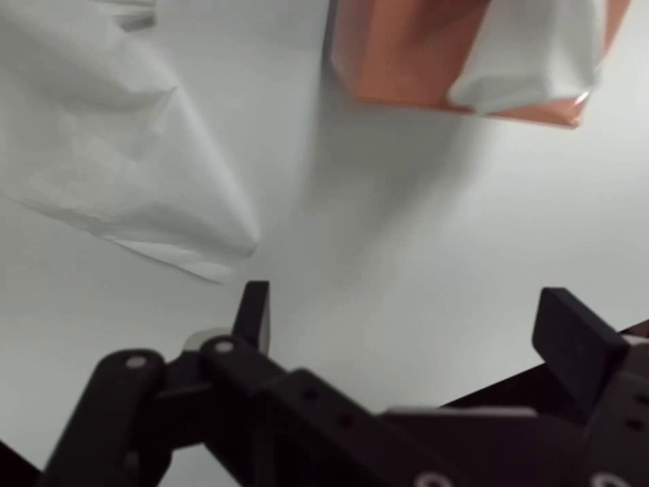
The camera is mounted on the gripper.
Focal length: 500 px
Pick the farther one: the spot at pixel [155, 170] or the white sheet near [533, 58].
the spot at pixel [155, 170]

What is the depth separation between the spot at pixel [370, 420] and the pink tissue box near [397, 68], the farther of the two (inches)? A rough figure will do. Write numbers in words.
five inches

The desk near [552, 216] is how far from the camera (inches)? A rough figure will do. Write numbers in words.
seventeen inches

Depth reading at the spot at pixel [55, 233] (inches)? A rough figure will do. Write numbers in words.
fifteen inches

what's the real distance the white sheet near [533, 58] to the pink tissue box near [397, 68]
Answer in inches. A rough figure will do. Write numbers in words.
two inches

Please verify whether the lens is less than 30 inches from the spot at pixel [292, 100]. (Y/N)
Y

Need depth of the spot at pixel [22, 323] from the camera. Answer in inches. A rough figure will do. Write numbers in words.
sixteen inches

